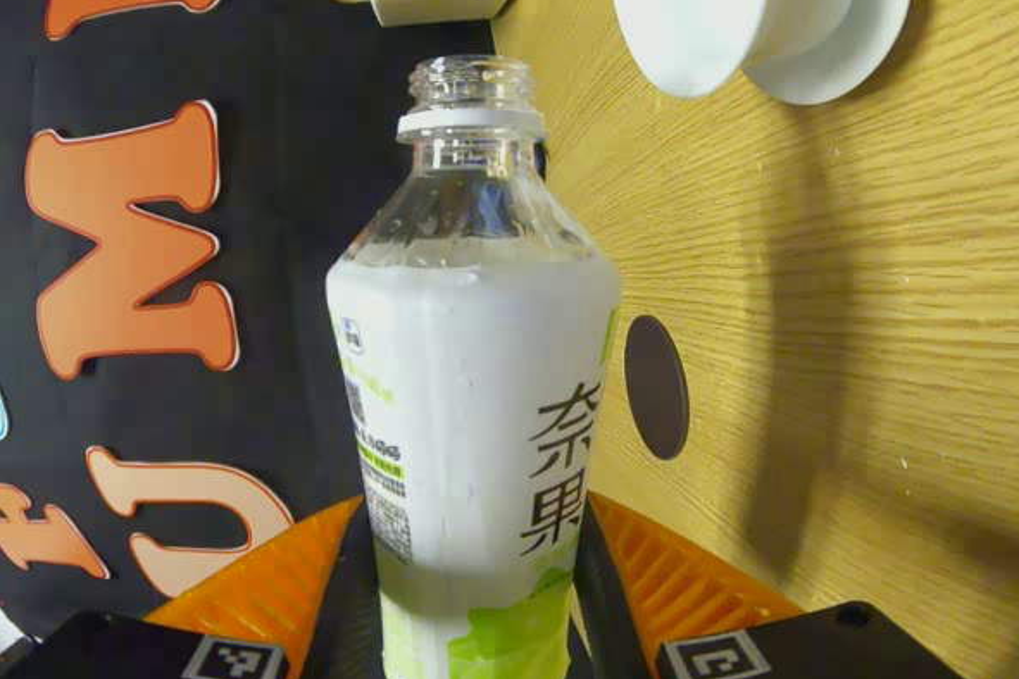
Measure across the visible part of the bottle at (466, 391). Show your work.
True span ≈ 4.7 cm
Endpoints: (343, 374), (598, 410)
Span in the image = sqrt((598 - 343)^2 + (410 - 374)^2) = 258 px
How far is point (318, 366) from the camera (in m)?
0.642
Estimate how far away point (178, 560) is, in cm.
64.2
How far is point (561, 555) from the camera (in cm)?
10.3
